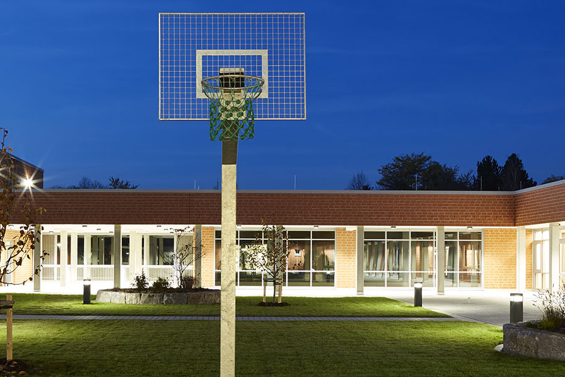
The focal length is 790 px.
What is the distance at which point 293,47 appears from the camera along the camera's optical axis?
9335 millimetres

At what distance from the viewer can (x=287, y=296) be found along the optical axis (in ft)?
96.3

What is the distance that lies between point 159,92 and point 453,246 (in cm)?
2719

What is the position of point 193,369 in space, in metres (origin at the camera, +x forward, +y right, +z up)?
(11.07, -1.26, -2.55)

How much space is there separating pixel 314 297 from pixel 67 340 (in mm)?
15442

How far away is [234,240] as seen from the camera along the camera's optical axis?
24.6ft

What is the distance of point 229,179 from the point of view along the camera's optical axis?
794 cm

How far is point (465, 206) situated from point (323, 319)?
1477 centimetres

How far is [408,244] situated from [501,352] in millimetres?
20992

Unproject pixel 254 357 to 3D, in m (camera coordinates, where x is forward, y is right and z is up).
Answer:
(12.41, -0.45, -2.65)

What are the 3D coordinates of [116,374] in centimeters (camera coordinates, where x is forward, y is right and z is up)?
(1045, -223, -249)

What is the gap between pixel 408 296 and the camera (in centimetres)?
3008

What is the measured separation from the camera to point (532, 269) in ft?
110

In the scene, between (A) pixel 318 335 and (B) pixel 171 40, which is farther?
(A) pixel 318 335

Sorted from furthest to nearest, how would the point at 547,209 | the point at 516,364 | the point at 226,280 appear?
the point at 547,209
the point at 516,364
the point at 226,280

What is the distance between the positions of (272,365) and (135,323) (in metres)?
7.43

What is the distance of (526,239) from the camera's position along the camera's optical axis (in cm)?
3377

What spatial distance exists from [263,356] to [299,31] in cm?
552

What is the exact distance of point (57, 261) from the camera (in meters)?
35.1

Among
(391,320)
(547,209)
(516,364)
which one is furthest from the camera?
(547,209)

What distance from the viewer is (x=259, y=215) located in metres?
31.8

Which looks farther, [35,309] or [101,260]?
[101,260]

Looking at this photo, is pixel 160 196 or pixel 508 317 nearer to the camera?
pixel 508 317
